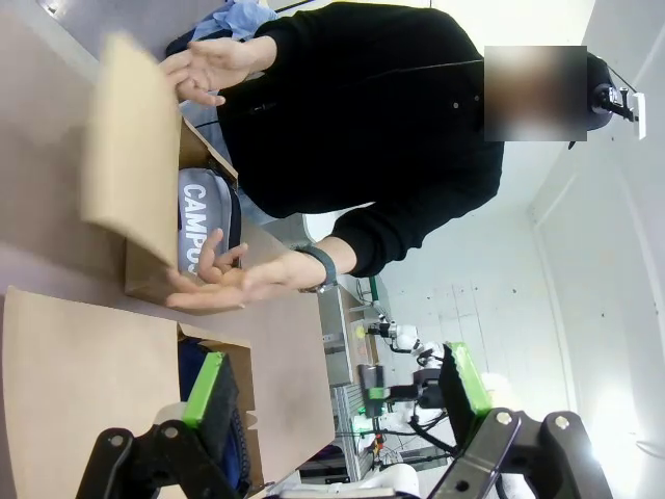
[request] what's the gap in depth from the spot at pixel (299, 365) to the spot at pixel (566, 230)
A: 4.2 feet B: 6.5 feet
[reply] B
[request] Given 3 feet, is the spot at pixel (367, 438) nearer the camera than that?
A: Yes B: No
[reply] B
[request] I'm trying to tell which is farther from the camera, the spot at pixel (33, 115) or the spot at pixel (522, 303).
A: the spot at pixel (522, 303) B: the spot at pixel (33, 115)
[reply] A
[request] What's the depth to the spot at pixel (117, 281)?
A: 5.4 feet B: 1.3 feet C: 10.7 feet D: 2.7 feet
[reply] B
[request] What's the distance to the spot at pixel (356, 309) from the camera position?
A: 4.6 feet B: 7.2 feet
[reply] B
